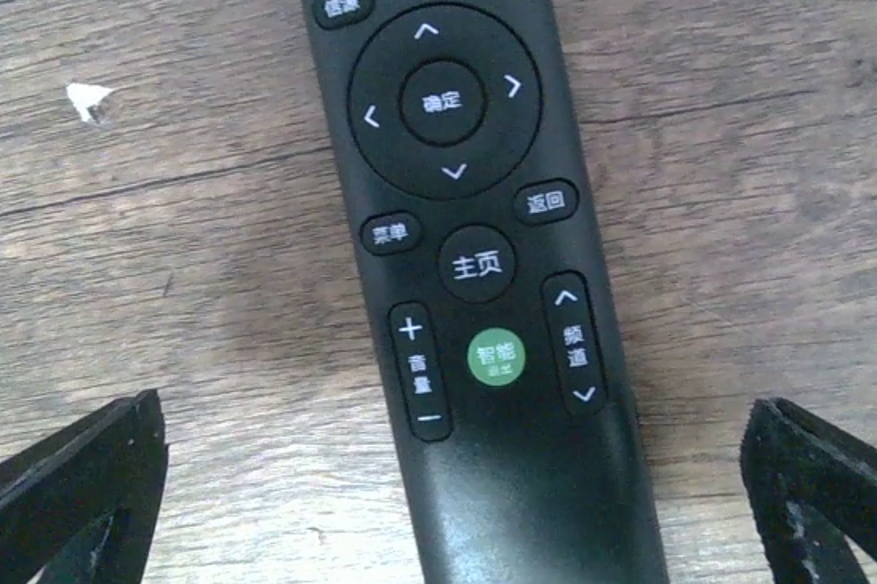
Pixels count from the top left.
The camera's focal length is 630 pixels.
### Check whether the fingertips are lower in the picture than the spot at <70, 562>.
no

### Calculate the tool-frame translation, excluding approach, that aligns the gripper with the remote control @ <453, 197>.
0.2 cm to the left, 3.3 cm up

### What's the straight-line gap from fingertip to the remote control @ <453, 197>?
3.7 cm

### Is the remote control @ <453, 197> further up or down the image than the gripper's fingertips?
up

